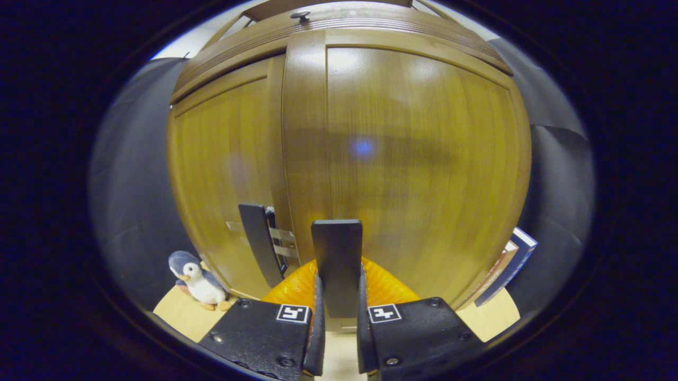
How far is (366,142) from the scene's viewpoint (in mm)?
139

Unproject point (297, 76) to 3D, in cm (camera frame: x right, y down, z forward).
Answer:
(-4.3, -13.3, 12.5)

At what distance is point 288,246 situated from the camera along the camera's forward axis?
0.184 metres

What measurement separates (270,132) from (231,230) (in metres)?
0.168

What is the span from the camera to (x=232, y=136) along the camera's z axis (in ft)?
0.506

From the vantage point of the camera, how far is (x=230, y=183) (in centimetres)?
17.5

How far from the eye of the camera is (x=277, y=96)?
135mm

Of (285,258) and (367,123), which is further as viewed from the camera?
(285,258)

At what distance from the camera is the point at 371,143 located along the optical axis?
0.455 feet

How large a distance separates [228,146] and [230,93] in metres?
0.077

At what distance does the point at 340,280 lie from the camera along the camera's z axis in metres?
0.116

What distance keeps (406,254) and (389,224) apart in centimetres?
5.1

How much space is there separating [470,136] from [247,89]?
0.243 m

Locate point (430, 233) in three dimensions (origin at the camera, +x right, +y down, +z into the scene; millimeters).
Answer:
(98, 47, 160)

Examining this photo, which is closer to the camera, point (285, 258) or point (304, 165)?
point (304, 165)

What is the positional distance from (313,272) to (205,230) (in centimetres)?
23.6

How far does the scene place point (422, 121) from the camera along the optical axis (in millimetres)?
126

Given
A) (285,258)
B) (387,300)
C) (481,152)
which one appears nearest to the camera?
(387,300)

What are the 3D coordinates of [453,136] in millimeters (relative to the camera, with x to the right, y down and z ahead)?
(107, -63, 125)

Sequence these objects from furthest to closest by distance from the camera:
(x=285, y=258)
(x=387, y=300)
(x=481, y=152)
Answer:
(x=285, y=258)
(x=481, y=152)
(x=387, y=300)

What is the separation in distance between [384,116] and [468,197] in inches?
4.99

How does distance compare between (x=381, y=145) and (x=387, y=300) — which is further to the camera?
(x=381, y=145)

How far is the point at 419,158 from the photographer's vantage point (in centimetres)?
13.8
